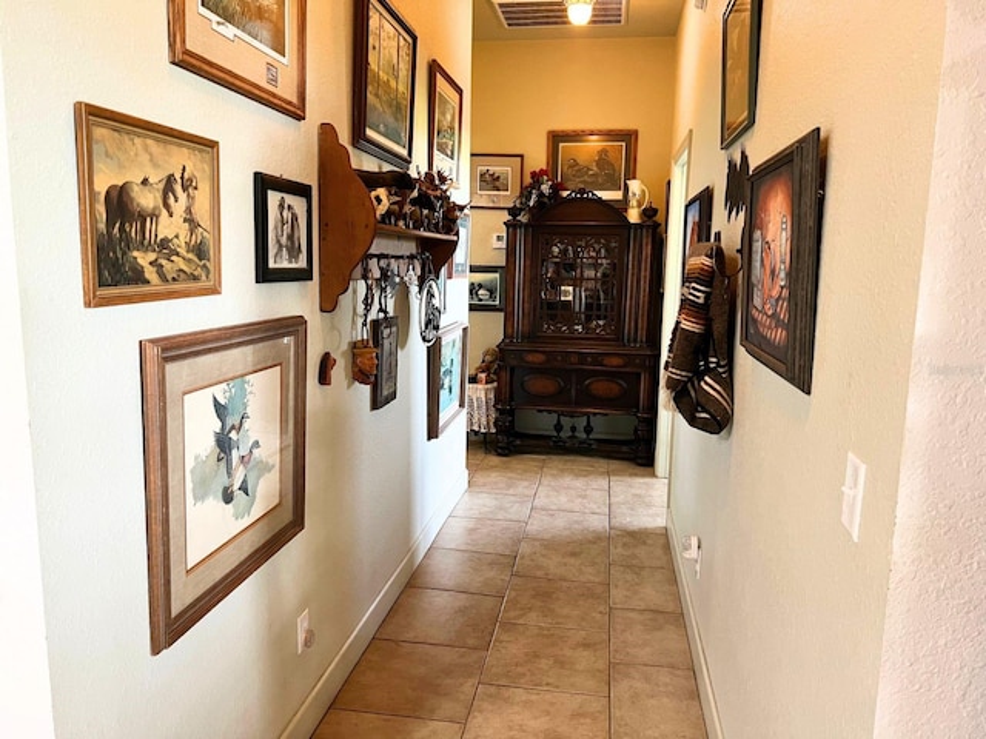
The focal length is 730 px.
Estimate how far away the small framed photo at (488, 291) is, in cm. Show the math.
Edges: (486, 265), (486, 311)
Physical span ~ 33.5 cm
Apparent span = 311 - 265 = 46 px
Depth = focal length * physical span / apparent span = 730 * 33.5 / 46 = 531.6 cm
